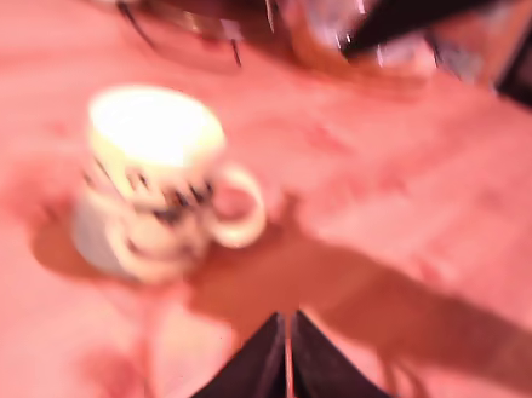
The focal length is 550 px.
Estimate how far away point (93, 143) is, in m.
0.28
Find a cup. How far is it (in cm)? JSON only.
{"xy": [146, 221], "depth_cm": 29.2}
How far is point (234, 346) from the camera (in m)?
0.30
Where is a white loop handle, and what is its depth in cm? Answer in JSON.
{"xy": [238, 232], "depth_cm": 34.9}
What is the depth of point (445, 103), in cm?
70.4
